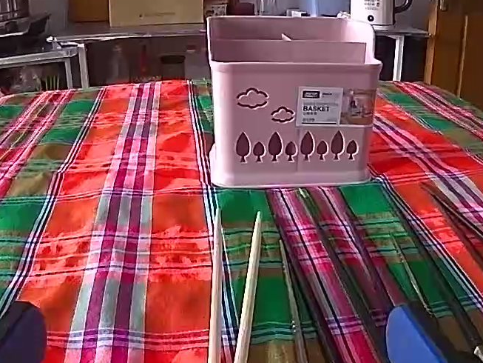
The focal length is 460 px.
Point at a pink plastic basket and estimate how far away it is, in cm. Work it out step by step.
Pixel: (291, 105)
Edges: (214, 103), (374, 99)
Size in pixels = sqrt((374 - 214)**2 + (103 - 99)**2) = 160 px
Physical size ~ 13.8 cm
Depth = focal length * physical size / size in pixels = 460 * 13.8 / 160 = 39.7 cm
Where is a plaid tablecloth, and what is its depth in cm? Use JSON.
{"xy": [106, 224], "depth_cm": 33.5}
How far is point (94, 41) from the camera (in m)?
1.24
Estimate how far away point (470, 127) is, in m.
0.54
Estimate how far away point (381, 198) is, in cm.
37.4
